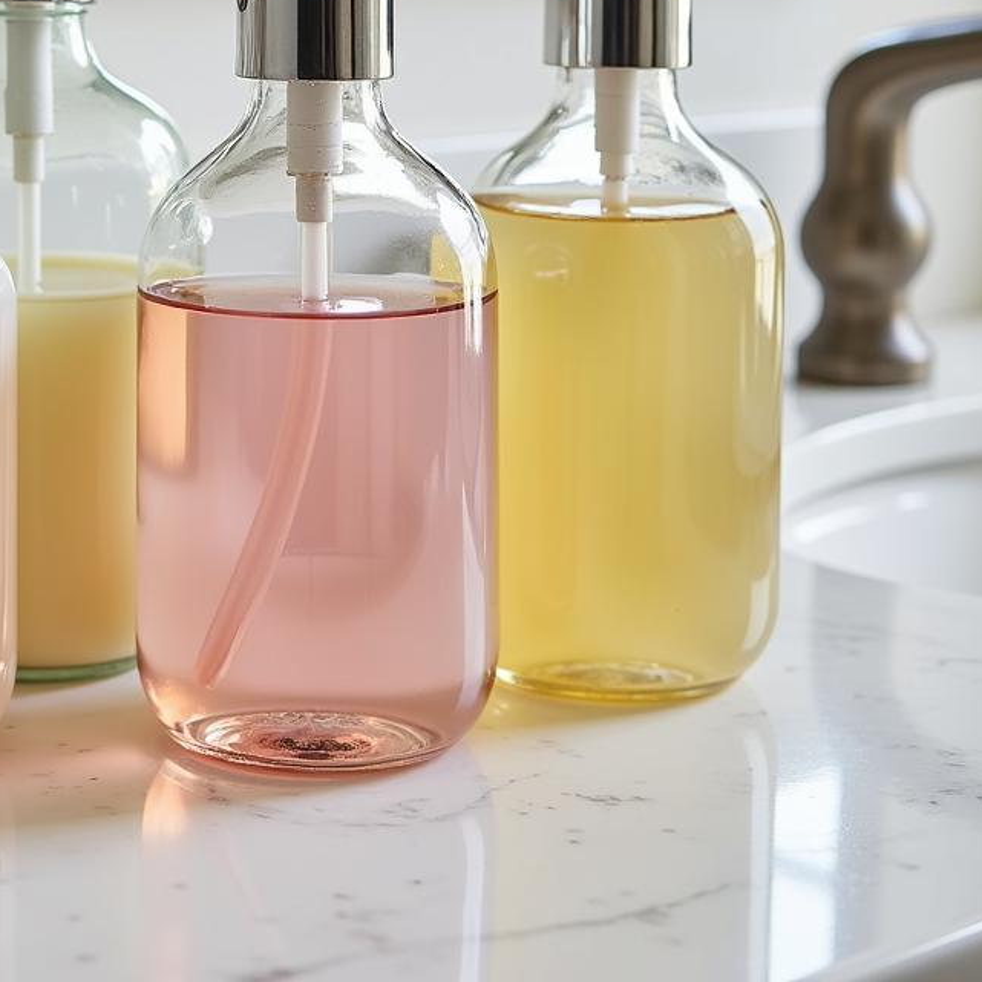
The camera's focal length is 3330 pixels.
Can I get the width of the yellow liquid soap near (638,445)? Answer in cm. roughly 6.3 centimeters
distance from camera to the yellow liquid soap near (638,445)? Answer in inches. 29.6 inches, roughly.
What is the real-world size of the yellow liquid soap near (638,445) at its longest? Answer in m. 0.112 meters.
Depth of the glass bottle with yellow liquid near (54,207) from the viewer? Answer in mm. It's about 783 millimeters away.
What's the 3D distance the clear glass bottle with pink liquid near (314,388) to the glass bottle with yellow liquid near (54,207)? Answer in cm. ~11.2 centimeters
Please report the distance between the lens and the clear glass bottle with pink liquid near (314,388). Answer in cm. 69.4 centimeters.
